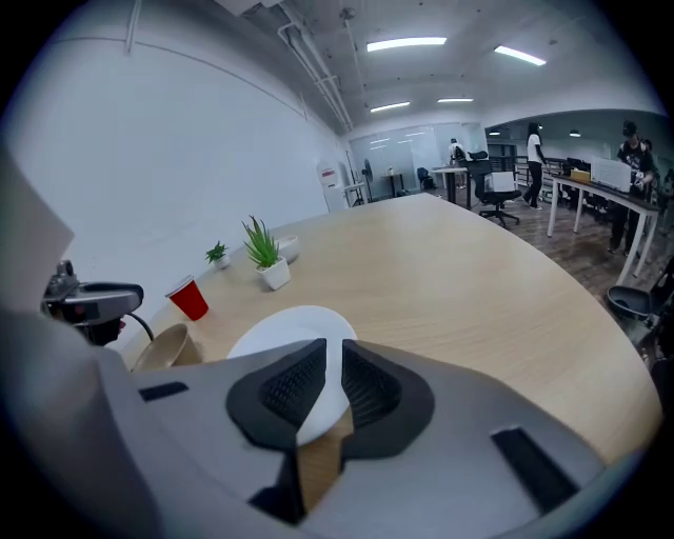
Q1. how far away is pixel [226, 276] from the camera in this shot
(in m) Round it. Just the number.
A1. 0.44

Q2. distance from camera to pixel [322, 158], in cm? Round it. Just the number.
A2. 268

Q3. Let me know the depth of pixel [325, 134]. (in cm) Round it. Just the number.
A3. 319

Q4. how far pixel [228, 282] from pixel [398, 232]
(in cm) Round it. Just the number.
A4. 47

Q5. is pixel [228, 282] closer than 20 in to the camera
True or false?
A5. true

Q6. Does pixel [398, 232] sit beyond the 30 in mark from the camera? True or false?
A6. false

